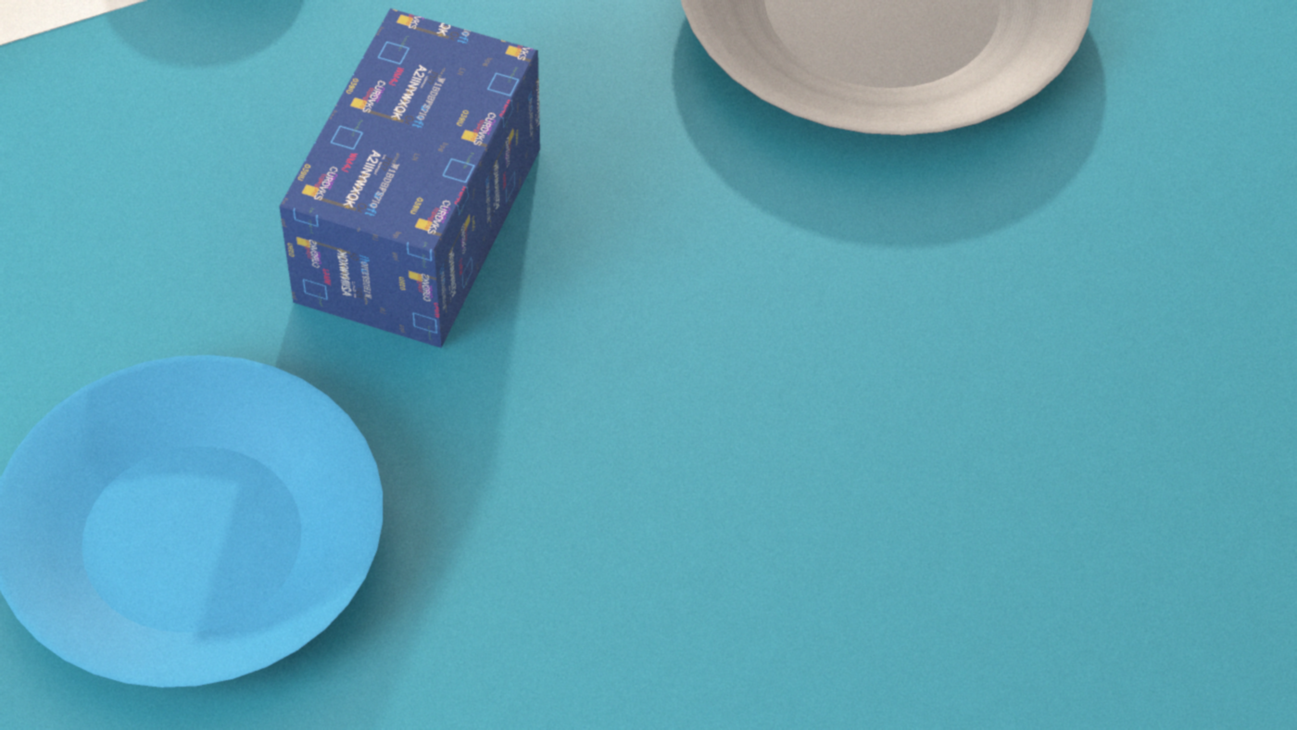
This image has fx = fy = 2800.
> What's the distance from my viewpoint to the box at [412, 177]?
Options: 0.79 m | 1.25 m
1.25 m
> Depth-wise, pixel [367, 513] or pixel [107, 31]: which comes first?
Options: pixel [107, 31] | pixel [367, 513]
pixel [367, 513]
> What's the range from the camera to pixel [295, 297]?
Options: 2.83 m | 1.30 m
1.30 m
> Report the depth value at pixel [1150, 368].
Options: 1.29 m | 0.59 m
1.29 m
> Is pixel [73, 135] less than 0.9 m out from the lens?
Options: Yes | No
No
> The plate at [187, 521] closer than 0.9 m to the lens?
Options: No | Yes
No
